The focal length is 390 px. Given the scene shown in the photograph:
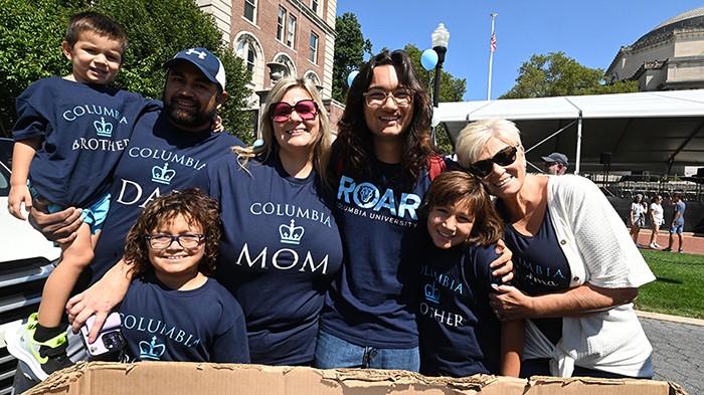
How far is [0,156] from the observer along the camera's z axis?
395 centimetres

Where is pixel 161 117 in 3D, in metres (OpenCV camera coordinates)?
(-1.07, -0.45, 2.19)

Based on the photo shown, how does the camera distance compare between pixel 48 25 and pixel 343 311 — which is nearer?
pixel 343 311

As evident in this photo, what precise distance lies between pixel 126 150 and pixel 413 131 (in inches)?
59.4

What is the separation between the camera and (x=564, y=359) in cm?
173

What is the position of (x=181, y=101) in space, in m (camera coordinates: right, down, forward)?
(-0.93, -0.53, 2.13)

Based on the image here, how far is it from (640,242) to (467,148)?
60.7 ft

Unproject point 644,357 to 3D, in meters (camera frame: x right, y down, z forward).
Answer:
(1.31, 0.72, 1.74)

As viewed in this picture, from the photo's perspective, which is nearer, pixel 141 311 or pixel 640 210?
pixel 141 311

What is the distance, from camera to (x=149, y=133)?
210 cm

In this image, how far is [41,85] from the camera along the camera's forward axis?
2082 mm

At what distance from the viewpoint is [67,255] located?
189cm

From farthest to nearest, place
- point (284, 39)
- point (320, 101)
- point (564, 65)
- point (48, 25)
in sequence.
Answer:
point (564, 65) > point (284, 39) > point (48, 25) > point (320, 101)

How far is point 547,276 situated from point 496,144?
652 mm

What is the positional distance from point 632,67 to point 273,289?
7484cm

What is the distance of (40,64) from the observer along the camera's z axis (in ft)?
32.2

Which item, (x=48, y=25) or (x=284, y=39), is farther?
(x=284, y=39)

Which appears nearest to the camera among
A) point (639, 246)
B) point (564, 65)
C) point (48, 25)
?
point (48, 25)

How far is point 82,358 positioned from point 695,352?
241 inches

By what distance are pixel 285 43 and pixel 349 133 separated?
89.7ft

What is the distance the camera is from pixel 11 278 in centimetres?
226

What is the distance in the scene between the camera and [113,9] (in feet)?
40.4

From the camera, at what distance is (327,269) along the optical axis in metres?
1.87
